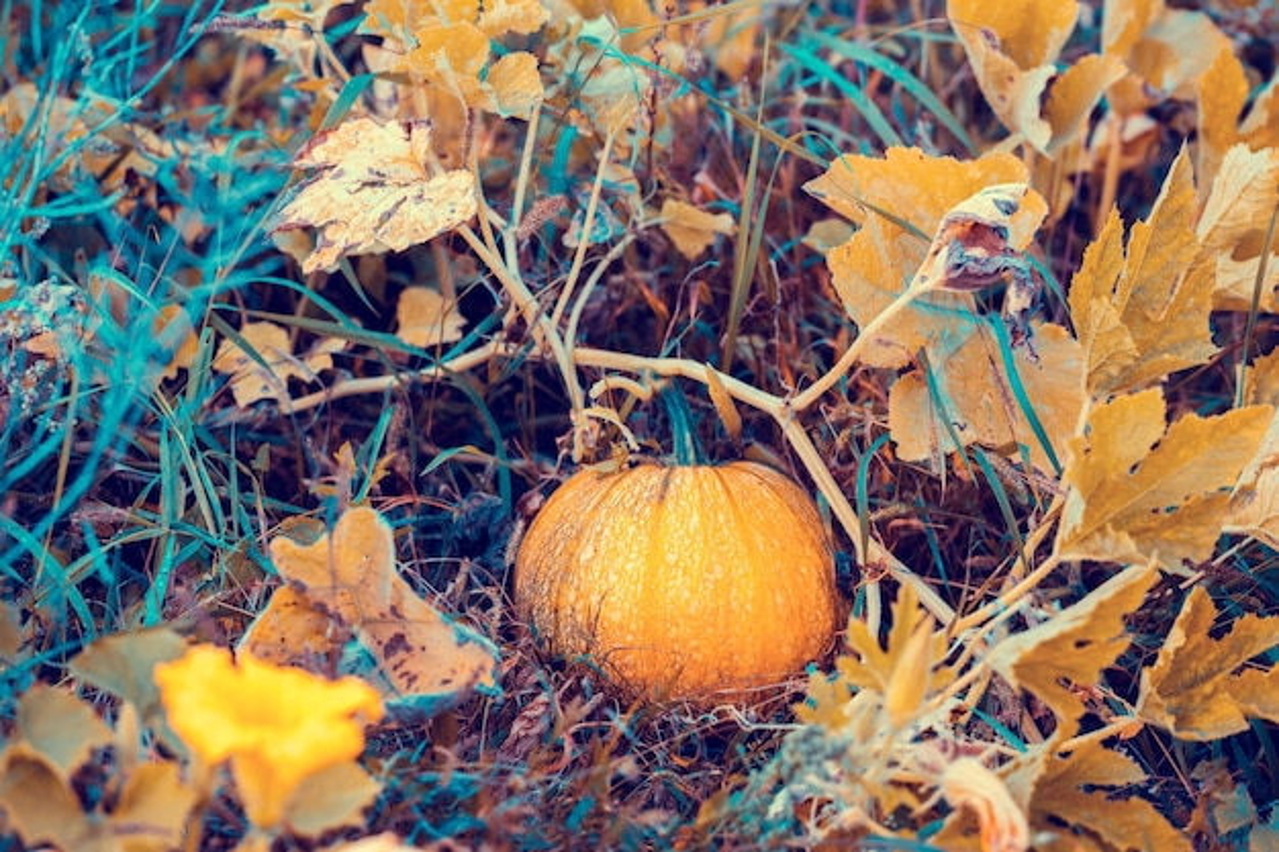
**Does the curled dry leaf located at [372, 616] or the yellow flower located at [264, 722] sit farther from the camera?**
The curled dry leaf.

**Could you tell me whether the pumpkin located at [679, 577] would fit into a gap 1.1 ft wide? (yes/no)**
Yes.

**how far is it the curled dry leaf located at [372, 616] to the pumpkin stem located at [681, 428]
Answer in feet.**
1 ft.

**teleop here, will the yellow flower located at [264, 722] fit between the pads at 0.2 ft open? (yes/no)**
No.

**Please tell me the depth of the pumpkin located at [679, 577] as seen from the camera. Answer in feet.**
4 ft.

